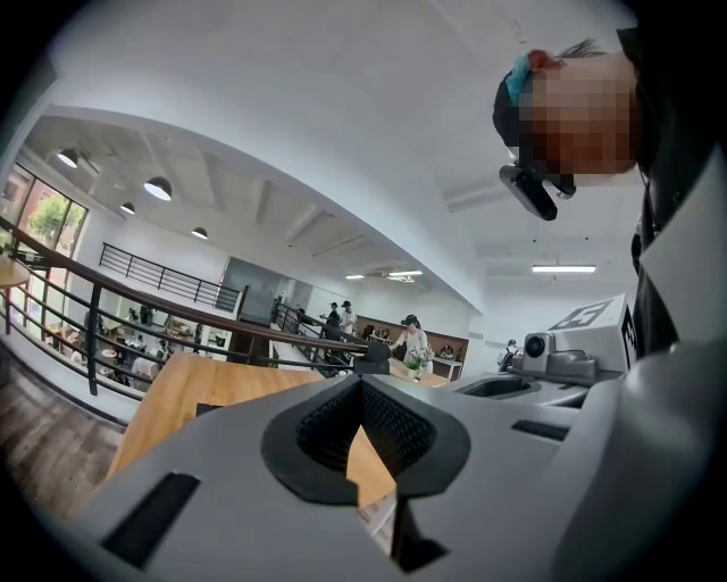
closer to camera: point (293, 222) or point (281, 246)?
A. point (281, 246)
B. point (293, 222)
B
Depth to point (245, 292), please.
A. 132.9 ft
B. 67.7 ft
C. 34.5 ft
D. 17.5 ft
D
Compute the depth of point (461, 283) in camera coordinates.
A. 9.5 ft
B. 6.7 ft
A
